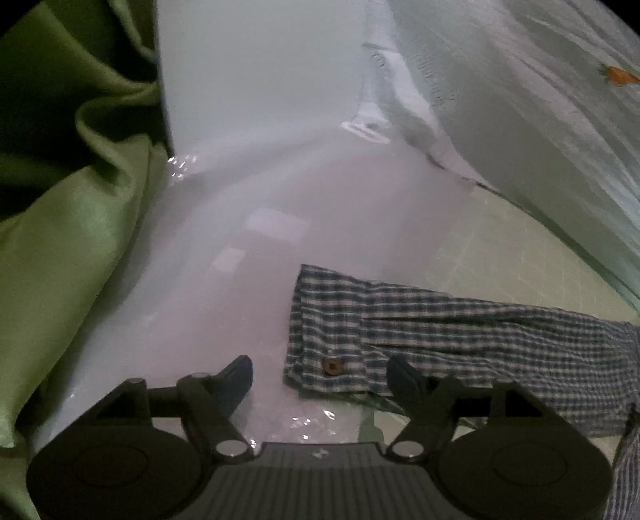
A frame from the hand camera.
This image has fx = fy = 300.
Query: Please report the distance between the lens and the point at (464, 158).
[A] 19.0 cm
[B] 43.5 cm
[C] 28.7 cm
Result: B
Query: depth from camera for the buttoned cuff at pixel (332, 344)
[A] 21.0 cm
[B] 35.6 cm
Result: A
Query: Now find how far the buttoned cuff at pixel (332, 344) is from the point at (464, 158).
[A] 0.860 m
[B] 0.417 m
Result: B
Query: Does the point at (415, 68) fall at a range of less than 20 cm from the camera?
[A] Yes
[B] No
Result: B
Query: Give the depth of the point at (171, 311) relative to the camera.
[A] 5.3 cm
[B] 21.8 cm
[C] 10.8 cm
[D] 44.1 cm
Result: B
